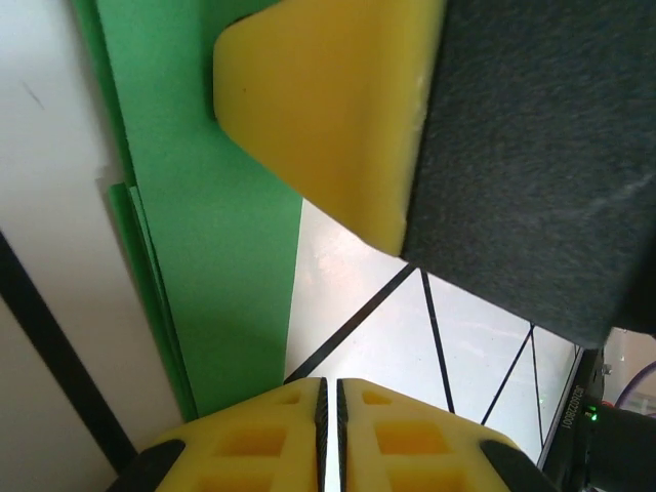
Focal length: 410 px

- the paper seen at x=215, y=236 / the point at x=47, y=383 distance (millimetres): 35
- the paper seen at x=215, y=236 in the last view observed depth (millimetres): 77
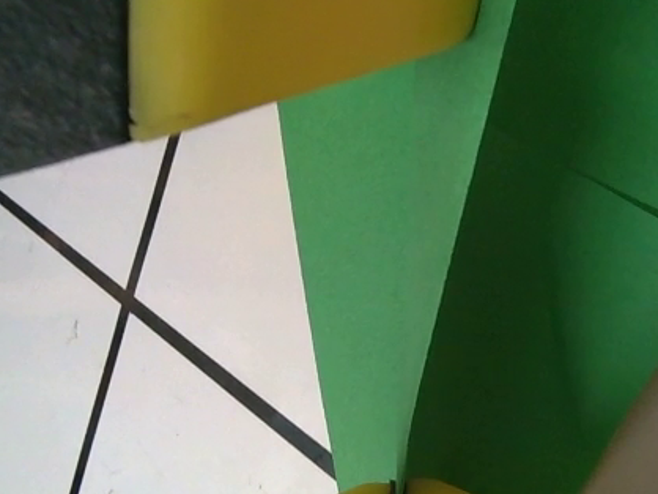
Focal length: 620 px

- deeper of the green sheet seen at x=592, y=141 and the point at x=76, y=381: point at x=76, y=381
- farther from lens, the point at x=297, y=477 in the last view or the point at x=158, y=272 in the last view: point at x=158, y=272 in the last view
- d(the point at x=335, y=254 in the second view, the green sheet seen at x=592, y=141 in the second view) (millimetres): 51
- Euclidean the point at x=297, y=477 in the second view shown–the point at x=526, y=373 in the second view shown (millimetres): 54
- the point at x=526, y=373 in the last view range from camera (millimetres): 88
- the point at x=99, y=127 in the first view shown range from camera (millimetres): 62
